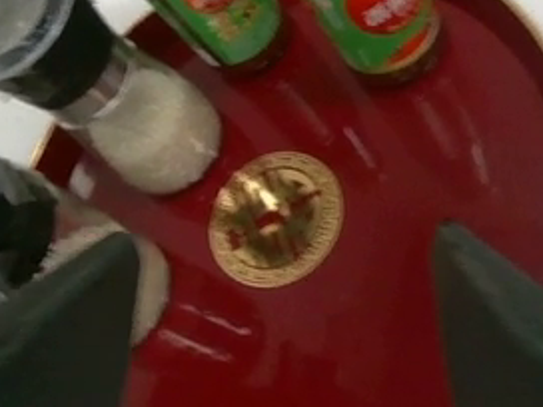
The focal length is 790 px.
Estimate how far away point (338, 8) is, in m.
0.334
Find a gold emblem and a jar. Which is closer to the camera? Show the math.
Gold emblem: at (278, 208), depth ≈ 38.8 cm
Jar: at (34, 42), depth ≈ 31.2 cm
Compare the depths: 31.2 < 38.8
Closer: jar
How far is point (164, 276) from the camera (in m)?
0.395
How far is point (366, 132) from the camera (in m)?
0.387
